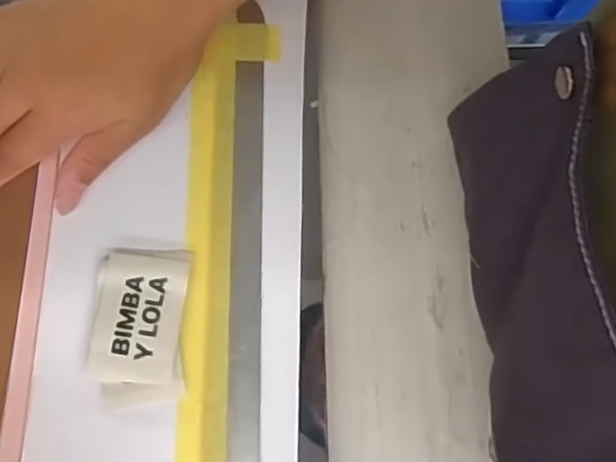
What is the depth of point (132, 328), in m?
0.290
